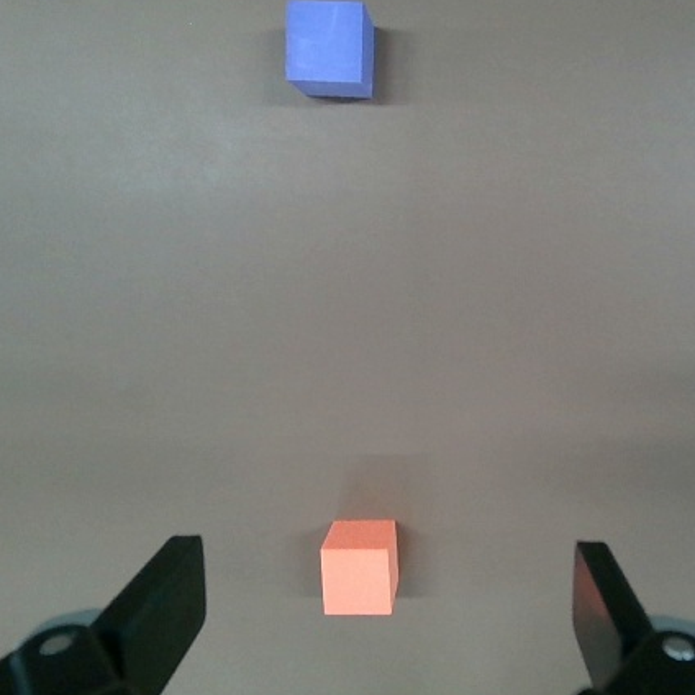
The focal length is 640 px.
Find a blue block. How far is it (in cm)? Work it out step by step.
Location: (328, 61)
Endpoints: (286, 49), (372, 49)
Size in pixels = 372 - 286 = 86 px
Real size ≈ 6.7 cm
Depth = focal length * real size / size in pixels = 640 * 6.7 / 86 = 49.9 cm
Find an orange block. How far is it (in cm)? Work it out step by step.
Location: (358, 553)
Endpoints: (359, 520), (359, 613)
Size in pixels = 613 - 520 = 93 px
Real size ≈ 8.1 cm
Depth = focal length * real size / size in pixels = 640 * 8.1 / 93 = 55.7 cm
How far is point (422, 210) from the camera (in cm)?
55.5
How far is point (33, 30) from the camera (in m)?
0.540
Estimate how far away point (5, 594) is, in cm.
62.4
